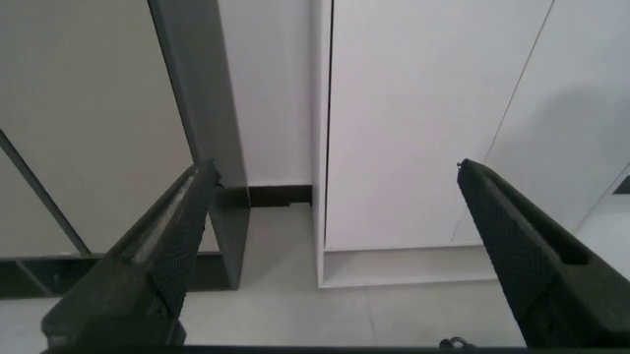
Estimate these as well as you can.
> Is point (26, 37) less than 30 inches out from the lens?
Yes
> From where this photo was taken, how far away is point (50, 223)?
518 millimetres
